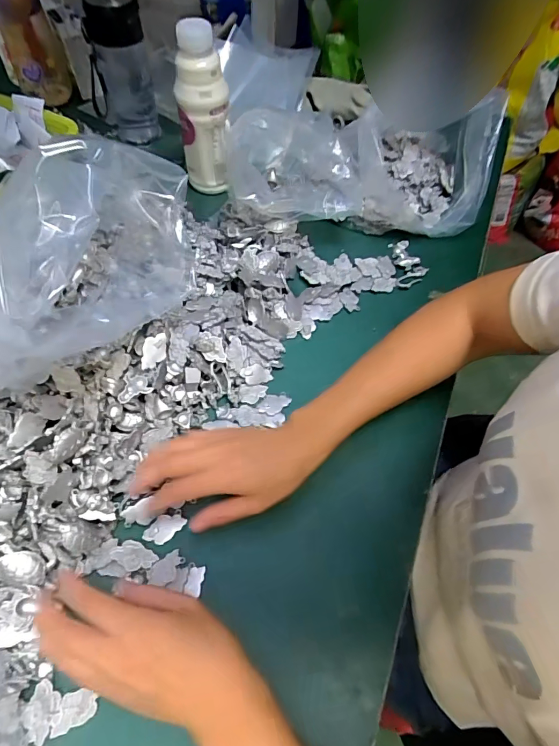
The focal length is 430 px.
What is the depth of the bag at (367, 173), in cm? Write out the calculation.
Edges: (228, 183), (493, 162)
Physical size ≈ 35.2 cm
Size in the image = sqrt((493 - 228)^2 + (183 - 162)^2) = 266 px
Depth = focal length * physical size / size in the image = 430 * 35.2 / 266 = 56.9 cm
